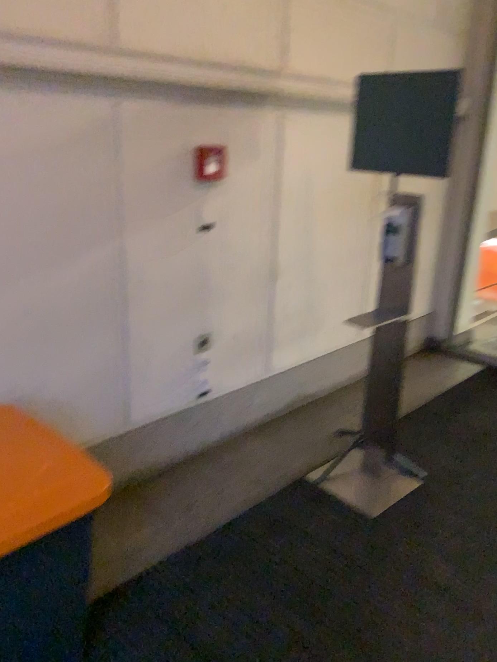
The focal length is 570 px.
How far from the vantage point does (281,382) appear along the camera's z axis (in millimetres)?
3286

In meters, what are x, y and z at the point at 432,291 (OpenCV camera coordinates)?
(1.39, -0.30, 4.32)

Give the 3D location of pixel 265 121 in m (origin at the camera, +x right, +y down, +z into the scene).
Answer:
(0.08, -0.99, 2.69)

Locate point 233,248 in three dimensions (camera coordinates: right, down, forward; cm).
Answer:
(-7, -40, 273)

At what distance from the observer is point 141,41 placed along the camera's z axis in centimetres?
209

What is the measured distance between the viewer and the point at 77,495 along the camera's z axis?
4.81 feet

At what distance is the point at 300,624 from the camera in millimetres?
1936

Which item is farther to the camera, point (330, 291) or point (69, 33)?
point (330, 291)

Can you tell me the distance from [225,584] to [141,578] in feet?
1.00

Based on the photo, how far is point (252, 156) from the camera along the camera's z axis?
2.68 metres

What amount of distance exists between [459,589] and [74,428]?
1596 mm

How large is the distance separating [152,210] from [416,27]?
217 cm

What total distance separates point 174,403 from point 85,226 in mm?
978

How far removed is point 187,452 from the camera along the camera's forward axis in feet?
9.40

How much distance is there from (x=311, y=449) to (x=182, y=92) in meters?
1.83

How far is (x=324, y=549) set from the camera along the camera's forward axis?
7.54ft

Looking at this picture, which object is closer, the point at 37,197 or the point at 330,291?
the point at 37,197

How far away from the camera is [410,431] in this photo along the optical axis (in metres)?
3.26

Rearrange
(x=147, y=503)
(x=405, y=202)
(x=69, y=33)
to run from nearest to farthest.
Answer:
(x=69, y=33) < (x=405, y=202) < (x=147, y=503)

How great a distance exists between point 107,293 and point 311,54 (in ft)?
5.17

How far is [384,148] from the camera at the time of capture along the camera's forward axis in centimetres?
241

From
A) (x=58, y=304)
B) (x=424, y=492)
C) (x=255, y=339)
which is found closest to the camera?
(x=58, y=304)

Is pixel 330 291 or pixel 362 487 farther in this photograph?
pixel 330 291
